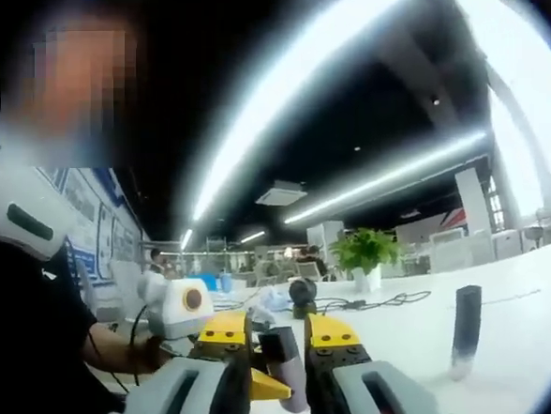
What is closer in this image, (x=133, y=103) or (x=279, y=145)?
(x=133, y=103)

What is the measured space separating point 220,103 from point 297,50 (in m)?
1.073

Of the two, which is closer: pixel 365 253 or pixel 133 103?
pixel 365 253

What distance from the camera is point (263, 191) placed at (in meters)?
4.185

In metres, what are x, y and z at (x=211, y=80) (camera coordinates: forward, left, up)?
(1.701, 0.687, 1.339)

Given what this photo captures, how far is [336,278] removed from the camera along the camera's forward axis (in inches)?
132.72

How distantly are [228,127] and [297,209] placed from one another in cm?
317.5

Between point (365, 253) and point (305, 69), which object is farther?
point (305, 69)

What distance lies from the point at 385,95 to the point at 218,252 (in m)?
5.162

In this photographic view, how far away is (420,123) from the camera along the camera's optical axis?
2.180m

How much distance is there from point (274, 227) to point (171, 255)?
2.995 m

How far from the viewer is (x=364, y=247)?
0.813 m

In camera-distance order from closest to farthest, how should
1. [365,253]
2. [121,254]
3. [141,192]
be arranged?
1. [365,253]
2. [121,254]
3. [141,192]

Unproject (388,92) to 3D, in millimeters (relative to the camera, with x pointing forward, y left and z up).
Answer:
(1818, -1330, 1416)

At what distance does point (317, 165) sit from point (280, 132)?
42.04 inches

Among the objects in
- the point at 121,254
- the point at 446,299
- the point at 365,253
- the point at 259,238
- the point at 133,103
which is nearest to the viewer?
the point at 446,299

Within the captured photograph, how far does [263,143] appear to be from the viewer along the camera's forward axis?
280.5 centimetres

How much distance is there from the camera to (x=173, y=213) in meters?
4.675

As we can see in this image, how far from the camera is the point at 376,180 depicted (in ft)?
11.560

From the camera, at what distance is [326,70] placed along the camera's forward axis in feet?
5.508

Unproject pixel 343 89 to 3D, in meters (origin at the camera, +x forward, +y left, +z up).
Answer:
(1.896, -0.755, 1.363)

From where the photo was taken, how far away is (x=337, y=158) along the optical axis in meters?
3.183

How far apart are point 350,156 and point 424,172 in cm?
186.1
